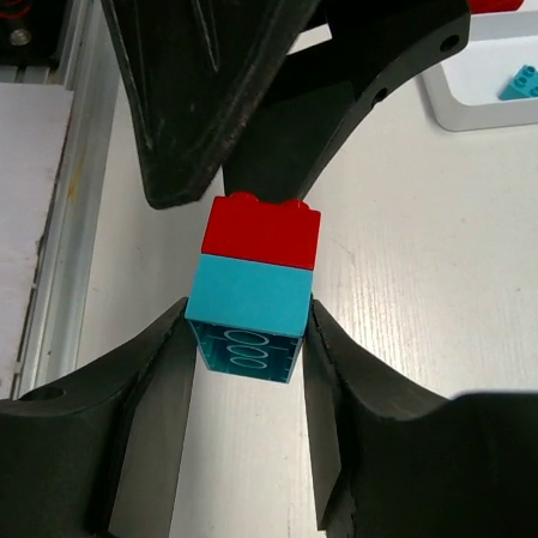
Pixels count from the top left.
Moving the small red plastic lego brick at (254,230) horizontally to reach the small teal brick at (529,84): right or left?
right
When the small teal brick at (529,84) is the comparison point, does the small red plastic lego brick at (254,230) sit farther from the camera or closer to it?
closer
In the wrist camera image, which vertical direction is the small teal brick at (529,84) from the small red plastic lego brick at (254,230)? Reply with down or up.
up
